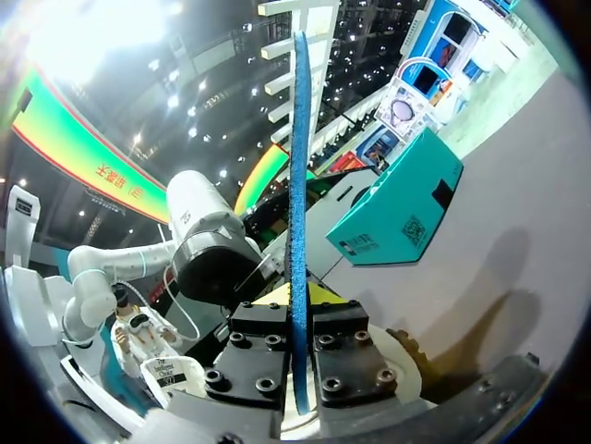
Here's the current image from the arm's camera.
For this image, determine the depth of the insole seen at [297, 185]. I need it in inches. Its depth is about 3.4 in.
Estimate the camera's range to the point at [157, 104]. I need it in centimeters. 372.2 cm from the camera.
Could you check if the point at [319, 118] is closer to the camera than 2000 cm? yep
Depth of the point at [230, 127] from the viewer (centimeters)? Somewhere near 586.0 cm.
